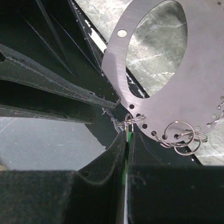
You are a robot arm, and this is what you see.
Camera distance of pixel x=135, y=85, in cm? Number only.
28.1
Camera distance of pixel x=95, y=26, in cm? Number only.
27.5
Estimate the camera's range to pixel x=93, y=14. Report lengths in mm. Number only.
269
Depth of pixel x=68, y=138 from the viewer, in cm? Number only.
37.4
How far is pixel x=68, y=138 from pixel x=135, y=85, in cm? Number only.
16.7
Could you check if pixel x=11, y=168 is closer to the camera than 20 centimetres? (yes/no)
no
